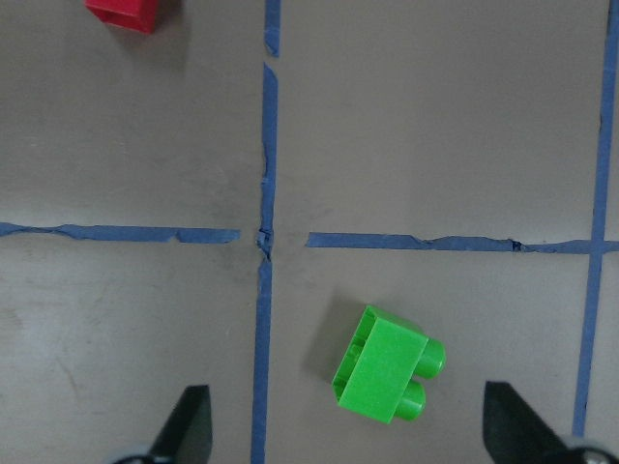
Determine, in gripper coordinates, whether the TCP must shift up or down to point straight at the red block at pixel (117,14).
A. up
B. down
A. up
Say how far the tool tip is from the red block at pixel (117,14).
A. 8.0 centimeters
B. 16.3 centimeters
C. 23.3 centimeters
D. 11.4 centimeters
C. 23.3 centimeters
